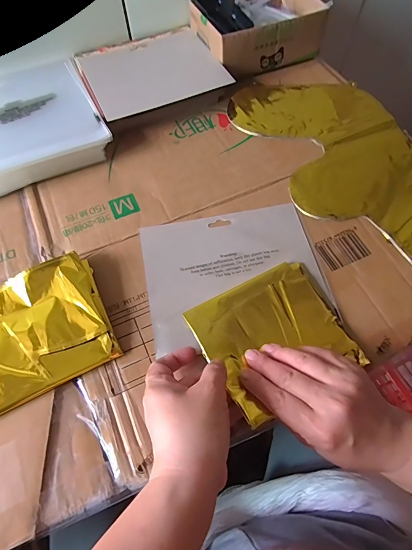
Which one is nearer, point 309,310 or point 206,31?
point 309,310

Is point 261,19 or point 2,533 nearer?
point 2,533

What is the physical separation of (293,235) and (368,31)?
1.039 m

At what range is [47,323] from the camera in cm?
35.8

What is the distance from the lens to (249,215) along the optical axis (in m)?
0.431

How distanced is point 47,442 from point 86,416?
0.039 m

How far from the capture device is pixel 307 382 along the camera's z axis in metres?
0.281

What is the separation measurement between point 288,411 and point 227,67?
1.667 feet

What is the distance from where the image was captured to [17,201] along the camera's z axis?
458mm

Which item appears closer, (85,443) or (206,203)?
(85,443)

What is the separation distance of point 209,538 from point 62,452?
0.227m

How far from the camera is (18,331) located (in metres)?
0.354

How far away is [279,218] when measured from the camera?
42.9 cm

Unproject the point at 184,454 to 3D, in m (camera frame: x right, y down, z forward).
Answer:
(-0.014, 0.120, 0.230)

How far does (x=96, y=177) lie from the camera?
1.545ft

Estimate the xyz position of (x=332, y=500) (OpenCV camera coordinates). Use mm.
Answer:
(160, 285, 435)

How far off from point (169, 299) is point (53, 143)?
27.6cm

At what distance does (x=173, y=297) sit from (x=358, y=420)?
0.682ft

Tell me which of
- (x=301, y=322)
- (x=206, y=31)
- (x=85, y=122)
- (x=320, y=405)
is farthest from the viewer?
(x=206, y=31)

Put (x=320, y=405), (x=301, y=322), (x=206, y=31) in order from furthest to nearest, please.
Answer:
(x=206, y=31) → (x=301, y=322) → (x=320, y=405)

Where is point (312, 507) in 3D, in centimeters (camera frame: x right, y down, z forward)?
(13.5, 29.6, 43.9)

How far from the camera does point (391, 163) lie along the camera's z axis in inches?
18.41

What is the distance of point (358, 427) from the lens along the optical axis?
0.860ft
